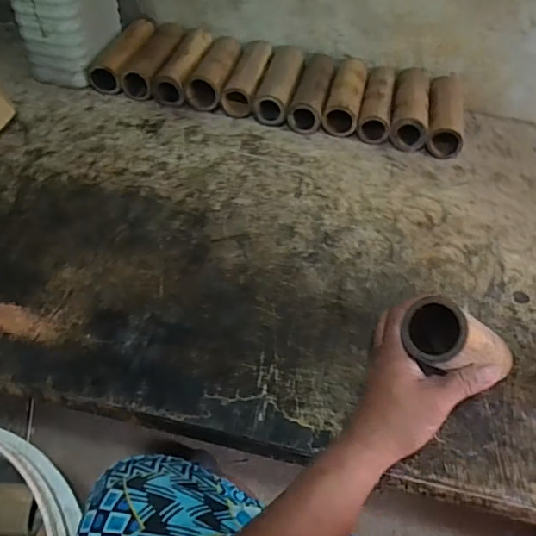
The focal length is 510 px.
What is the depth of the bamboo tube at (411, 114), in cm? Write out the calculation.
Edge pixels: (416, 67), (406, 151)
True span: about 14.0 cm
Span in pixels = sqrt((416 - 406)^2 + (151 - 67)^2) = 85 px
Depth = focal length * true span / span in pixels = 510 * 14.0 / 85 = 84.0 cm
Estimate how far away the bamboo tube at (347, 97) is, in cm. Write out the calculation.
Edge pixels: (353, 57), (336, 136)
True span: about 13.4 cm
Span in pixels = sqrt((353 - 336)^2 + (136 - 57)^2) = 81 px
Depth = focal length * true span / span in pixels = 510 * 13.4 / 81 = 84.4 cm
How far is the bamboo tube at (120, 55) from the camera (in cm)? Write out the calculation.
Edge pixels: (143, 17), (101, 93)
True span: about 15.0 cm
Span in pixels = sqrt((143 - 101)^2 + (93 - 17)^2) = 87 px
Depth = focal length * true span / span in pixels = 510 * 15.0 / 87 = 87.9 cm
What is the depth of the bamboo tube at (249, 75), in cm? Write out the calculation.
Edge pixels: (258, 40), (231, 116)
True span: about 13.7 cm
Span in pixels = sqrt((258 - 231)^2 + (116 - 40)^2) = 81 px
Depth = focal length * true span / span in pixels = 510 * 13.7 / 81 = 86.3 cm
